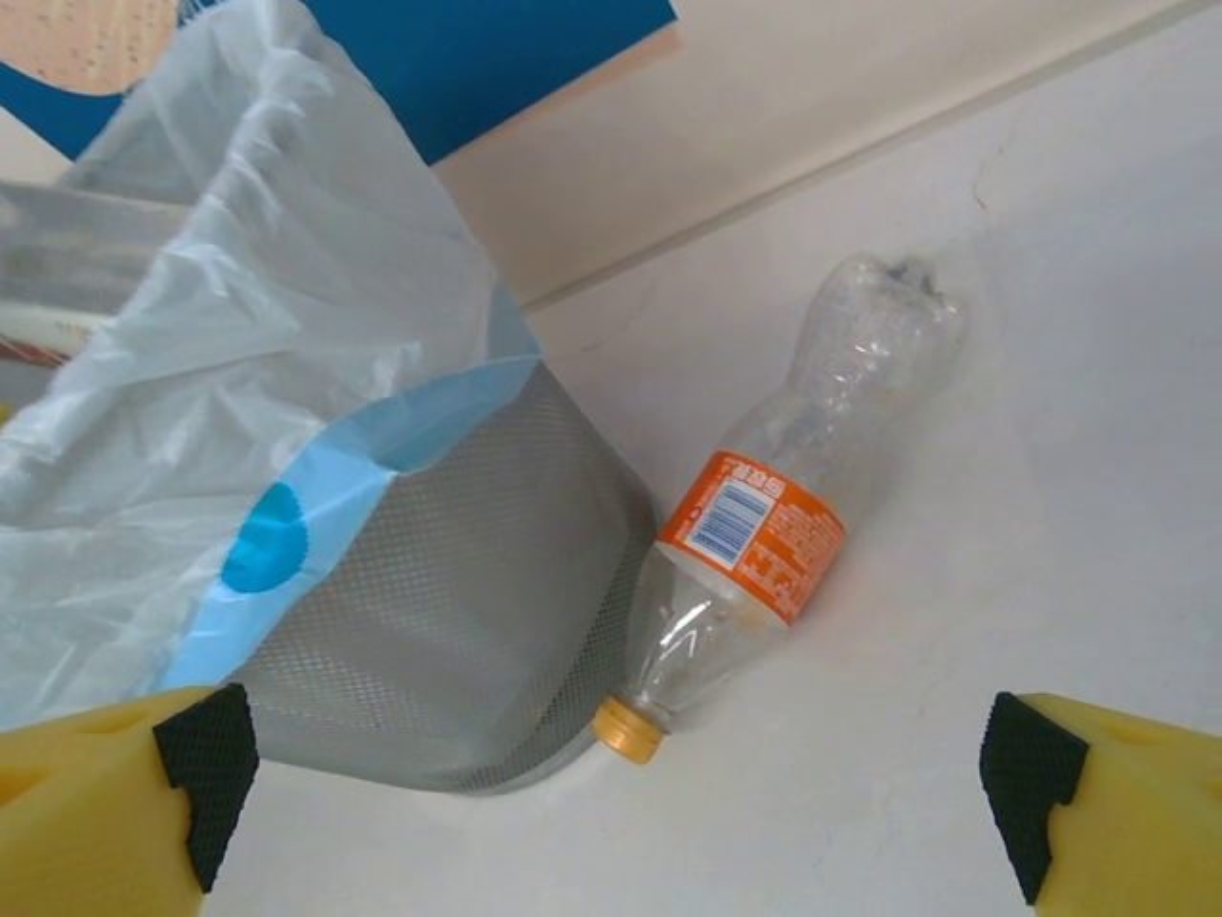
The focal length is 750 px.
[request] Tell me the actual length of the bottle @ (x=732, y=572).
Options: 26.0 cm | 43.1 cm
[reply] 26.0 cm
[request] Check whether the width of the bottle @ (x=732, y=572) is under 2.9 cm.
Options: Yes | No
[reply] No
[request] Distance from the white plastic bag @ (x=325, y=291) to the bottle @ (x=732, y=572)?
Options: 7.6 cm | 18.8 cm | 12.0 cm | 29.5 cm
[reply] 18.8 cm
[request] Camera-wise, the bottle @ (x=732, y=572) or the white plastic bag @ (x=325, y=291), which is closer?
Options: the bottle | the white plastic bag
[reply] the white plastic bag
